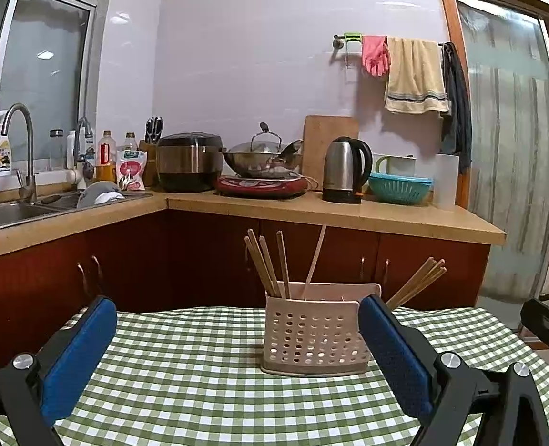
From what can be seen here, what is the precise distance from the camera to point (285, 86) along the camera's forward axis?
1354mm

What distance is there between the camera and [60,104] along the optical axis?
1.147m

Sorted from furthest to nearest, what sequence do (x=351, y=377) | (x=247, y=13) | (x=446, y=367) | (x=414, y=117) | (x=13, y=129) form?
(x=247, y=13), (x=414, y=117), (x=13, y=129), (x=351, y=377), (x=446, y=367)

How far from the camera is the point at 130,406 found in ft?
1.061

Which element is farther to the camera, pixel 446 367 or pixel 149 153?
pixel 149 153

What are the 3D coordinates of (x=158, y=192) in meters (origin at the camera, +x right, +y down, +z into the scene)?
(-0.471, -0.126, 1.135)

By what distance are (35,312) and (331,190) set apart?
3.269ft

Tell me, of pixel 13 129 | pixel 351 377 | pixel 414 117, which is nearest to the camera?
pixel 351 377

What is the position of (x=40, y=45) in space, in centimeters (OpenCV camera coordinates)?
(-116.7, -92.3, 93.7)

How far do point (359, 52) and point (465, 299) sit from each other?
3.708 ft

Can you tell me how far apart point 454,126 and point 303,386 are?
3.899 ft

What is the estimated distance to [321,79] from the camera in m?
1.294

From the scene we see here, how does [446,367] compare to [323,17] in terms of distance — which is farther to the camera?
[323,17]

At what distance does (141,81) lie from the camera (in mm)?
1477

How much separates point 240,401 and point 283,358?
3.97 inches

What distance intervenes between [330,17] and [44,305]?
1650 millimetres

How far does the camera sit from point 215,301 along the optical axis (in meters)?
1.034

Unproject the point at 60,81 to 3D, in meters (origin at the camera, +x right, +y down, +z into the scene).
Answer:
(-1.110, -0.758, 1.117)

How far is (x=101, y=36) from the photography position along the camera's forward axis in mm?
1124

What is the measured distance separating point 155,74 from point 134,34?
1.013 feet

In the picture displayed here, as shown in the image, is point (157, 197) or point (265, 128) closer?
point (157, 197)

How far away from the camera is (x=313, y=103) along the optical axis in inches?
52.38

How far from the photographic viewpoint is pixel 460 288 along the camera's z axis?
29.95 inches
